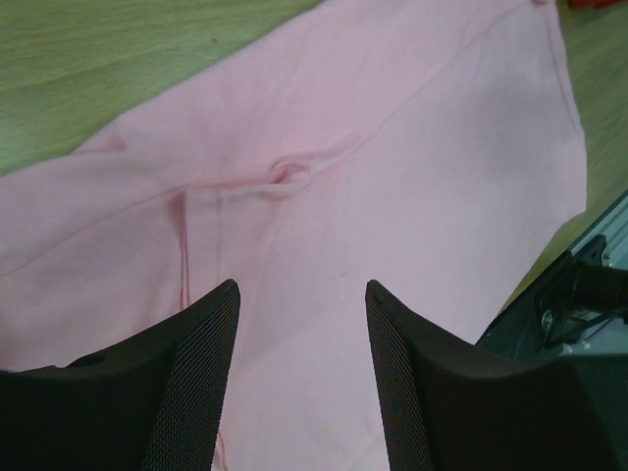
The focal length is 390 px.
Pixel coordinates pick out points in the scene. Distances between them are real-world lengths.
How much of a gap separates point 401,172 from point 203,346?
9.79 inches

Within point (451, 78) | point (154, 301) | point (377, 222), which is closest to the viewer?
point (154, 301)

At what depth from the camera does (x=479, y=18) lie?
34.5 cm

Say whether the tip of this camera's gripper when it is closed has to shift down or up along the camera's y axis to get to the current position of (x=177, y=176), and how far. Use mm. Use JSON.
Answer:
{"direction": "up", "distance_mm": 54}

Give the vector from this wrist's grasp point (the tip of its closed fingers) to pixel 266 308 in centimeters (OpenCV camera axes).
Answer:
(-2.7, 2.7, 10.6)

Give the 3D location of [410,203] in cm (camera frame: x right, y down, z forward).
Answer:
(7.9, -3.1, 32.3)

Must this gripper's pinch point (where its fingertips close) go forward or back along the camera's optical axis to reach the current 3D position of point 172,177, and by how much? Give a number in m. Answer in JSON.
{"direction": "forward", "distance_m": 0.059}

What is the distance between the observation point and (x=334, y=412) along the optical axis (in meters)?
0.302

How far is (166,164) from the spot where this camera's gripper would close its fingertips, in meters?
0.111

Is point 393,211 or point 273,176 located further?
point 393,211

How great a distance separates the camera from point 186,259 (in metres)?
0.218

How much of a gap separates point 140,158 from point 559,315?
1.739 feet

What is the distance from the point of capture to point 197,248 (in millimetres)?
221

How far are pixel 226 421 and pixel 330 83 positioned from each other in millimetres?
235

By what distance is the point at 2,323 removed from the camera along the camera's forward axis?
0.175 metres

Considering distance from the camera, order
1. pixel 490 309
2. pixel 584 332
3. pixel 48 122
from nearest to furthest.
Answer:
pixel 48 122 → pixel 490 309 → pixel 584 332

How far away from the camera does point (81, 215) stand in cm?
18.6

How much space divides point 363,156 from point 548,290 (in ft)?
1.134

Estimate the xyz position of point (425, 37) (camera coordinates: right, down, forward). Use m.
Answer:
(0.088, -0.164, 0.309)

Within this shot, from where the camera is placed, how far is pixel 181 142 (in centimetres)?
20.9

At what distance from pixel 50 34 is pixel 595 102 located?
1.972 ft

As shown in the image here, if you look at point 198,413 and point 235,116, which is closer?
point 198,413

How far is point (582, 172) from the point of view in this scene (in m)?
0.484

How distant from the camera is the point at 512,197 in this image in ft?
1.357

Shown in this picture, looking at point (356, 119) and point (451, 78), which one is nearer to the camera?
point (356, 119)

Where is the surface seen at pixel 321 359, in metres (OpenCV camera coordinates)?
(0.004, 0.089, 0.288)

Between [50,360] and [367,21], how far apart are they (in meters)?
0.286
